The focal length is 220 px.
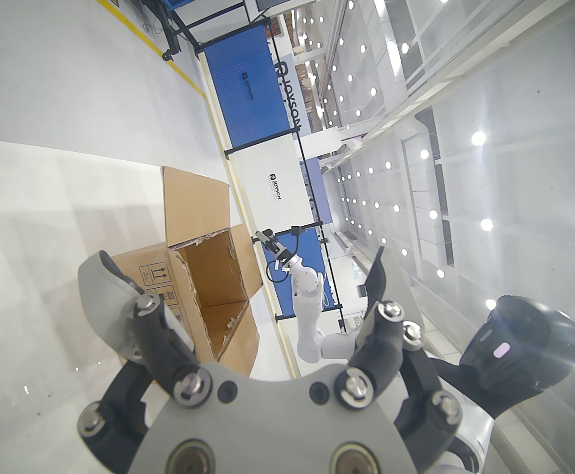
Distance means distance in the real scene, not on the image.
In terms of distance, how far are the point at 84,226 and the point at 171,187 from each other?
0.18 metres

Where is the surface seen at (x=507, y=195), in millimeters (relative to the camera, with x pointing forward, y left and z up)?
(3306, -3874, 745)

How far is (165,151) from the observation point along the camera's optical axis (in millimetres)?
1722

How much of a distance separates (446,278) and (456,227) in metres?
1.29

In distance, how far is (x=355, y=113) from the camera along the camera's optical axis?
21.138 feet

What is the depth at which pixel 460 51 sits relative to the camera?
3072mm

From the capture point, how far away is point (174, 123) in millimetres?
1952

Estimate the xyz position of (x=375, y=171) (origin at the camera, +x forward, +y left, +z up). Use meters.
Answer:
(6.617, -3.122, 2.148)

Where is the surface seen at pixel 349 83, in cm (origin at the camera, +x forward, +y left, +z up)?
(618.9, -221.7, 466.3)

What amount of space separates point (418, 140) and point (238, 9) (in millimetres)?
4535

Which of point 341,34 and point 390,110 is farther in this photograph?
point 341,34

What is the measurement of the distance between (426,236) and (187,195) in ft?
20.90

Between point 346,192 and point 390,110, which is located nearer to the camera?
point 390,110

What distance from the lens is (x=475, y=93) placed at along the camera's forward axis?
3.41 meters

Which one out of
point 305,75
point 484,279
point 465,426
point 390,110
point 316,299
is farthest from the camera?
point 305,75

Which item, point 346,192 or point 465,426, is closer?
point 465,426

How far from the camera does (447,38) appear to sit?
10.602 feet

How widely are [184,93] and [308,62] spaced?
20.330ft

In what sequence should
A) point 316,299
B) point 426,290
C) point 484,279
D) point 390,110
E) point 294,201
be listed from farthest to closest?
point 426,290 → point 390,110 → point 484,279 → point 294,201 → point 316,299

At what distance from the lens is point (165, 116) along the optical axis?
183.4cm

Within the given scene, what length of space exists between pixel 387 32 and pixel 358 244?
545.2 cm

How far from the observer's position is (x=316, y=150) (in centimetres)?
535.9

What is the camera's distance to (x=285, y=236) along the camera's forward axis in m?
3.30
